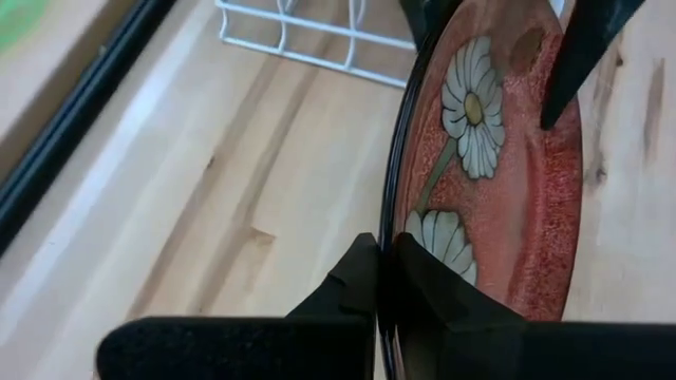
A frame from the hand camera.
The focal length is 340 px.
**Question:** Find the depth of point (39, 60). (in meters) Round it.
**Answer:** Somewhere near 0.39 meters.

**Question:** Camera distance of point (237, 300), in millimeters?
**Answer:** Somewhere near 266 millimeters.

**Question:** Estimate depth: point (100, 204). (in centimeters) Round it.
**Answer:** It's roughly 31 centimeters from the lens.

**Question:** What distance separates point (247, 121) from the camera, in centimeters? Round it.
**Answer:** Point (247, 121) sits about 32 centimeters away.

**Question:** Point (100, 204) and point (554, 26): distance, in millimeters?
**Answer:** roughly 365 millimeters

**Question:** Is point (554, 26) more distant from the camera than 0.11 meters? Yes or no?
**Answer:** Yes.

